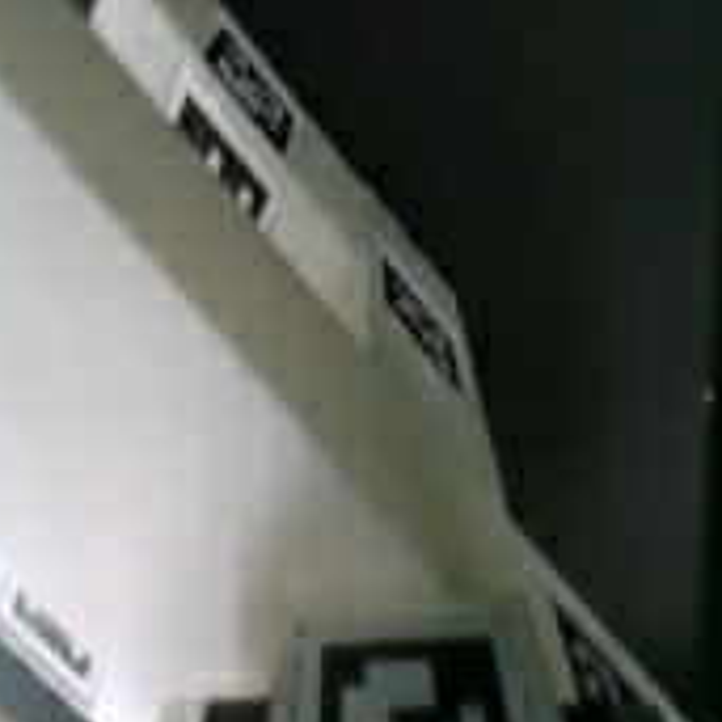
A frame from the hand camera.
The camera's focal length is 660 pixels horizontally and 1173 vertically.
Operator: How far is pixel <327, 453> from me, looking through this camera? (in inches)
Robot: It's roughly 3 in from the lens.
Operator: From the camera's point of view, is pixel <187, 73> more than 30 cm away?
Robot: no
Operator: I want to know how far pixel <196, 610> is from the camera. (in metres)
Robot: Somewhere near 0.09 m.
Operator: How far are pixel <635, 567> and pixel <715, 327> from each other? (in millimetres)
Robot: The distance is about 44 mm.
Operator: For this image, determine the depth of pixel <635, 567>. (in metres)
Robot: Somewhere near 0.19 m.
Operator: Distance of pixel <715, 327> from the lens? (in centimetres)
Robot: Roughly 18 cm.
